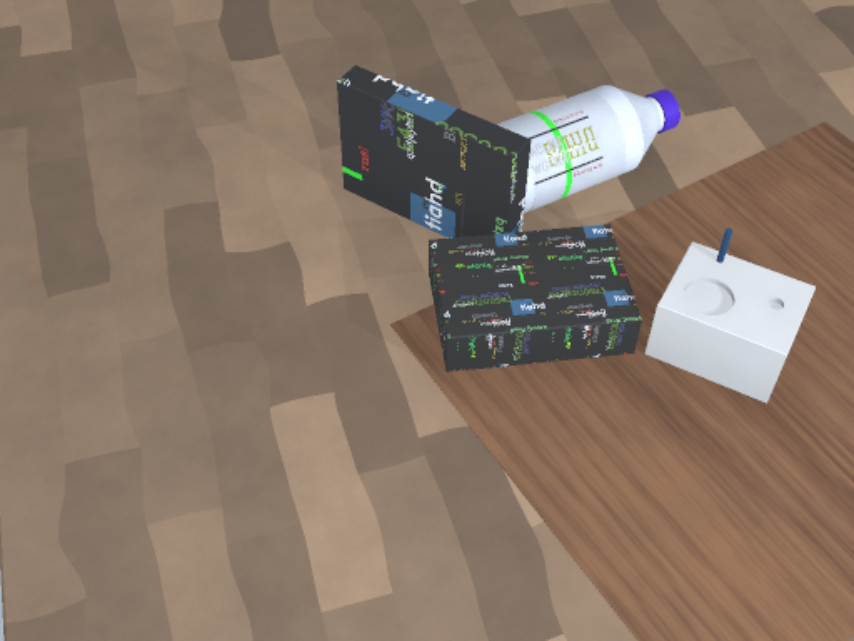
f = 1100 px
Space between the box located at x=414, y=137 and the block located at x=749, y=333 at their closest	11.1 centimetres
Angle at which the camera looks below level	50 deg
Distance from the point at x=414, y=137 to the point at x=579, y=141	11.7 centimetres
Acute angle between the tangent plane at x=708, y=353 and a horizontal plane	90 deg
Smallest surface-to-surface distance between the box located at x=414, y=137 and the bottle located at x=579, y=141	0.5 centimetres
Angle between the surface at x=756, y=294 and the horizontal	0 deg
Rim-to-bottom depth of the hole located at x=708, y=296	0.4 centimetres
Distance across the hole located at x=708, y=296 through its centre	3.1 centimetres
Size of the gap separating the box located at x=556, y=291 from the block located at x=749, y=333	0.7 centimetres
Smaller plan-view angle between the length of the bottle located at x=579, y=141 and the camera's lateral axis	29 deg
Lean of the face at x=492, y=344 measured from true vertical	0 deg
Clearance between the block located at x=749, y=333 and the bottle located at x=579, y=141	9.6 centimetres
